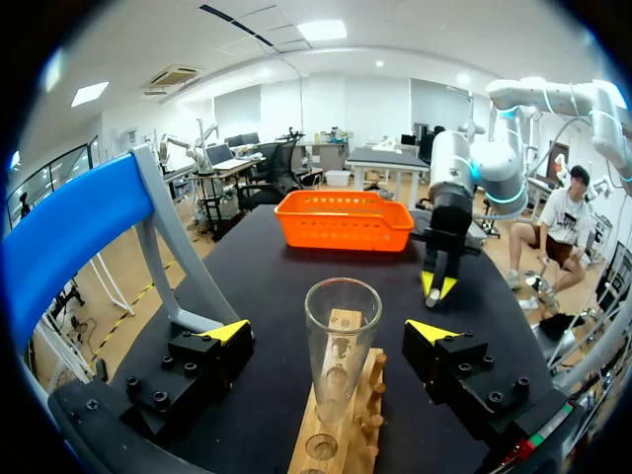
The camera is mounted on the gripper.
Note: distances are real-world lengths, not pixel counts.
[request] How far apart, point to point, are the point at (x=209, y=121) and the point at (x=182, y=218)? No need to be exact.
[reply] 13 ft.
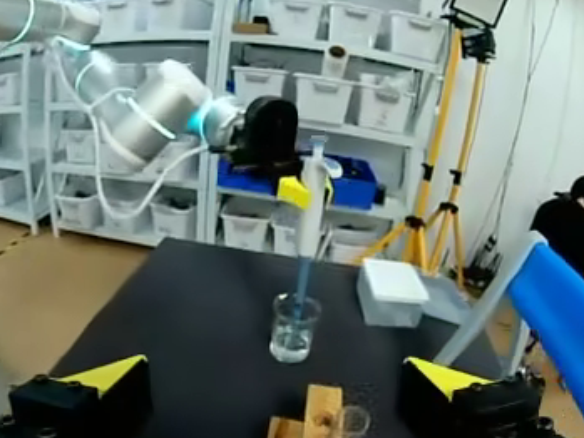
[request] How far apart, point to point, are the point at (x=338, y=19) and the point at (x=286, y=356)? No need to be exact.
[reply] 6 ft.
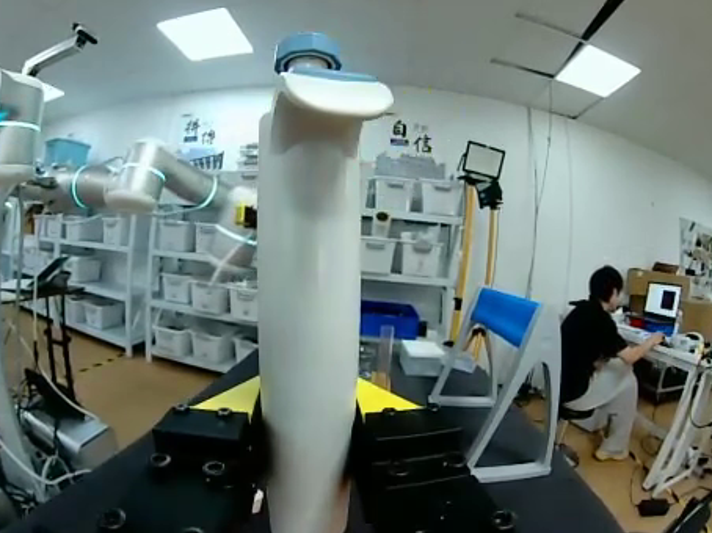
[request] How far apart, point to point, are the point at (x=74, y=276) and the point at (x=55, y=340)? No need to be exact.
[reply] 5 ft.
